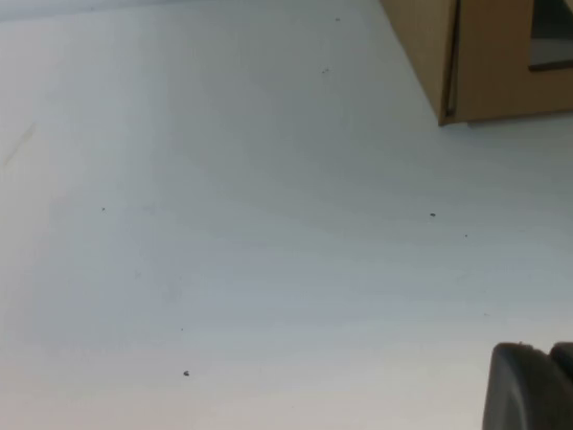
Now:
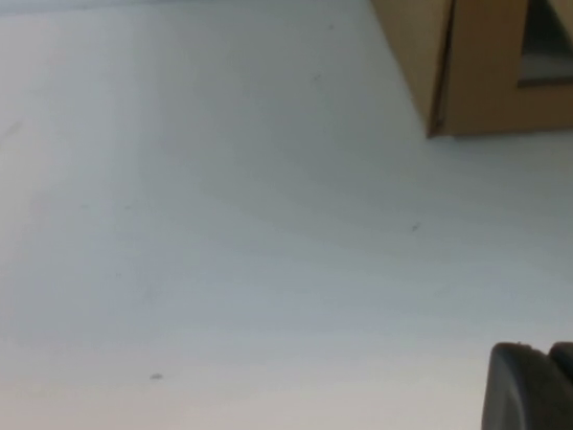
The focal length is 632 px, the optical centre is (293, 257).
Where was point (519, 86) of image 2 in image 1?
[530, 70]
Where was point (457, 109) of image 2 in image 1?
[468, 96]
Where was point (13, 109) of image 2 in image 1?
[28, 117]
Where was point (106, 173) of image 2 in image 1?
[121, 177]
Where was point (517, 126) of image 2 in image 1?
[529, 110]
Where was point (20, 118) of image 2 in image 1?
[36, 126]
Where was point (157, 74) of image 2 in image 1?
[168, 75]
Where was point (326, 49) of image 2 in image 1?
[335, 40]
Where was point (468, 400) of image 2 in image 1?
hidden
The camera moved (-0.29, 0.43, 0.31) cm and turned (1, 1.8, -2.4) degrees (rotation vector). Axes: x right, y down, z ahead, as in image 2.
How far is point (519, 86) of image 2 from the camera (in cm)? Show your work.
Match in image 1: (530, 70)
Lens distortion: small
Without the rotation = (530, 70) rotated by (-1, -1.8, 2.4) degrees = (514, 93)
Parallax in y = 93 − 86 = 7 px, too small to triangulate
Depth by eye ≈ 41.2 cm
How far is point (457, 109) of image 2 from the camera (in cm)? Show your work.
Match in image 1: (468, 96)
Lens distortion: small
Without the rotation = (468, 96) rotated by (-1, -1.8, 2.4) degrees = (452, 116)
Parallax in y = 116 − 109 = 7 px, too small to triangulate
Depth by eye ≈ 42.4 cm
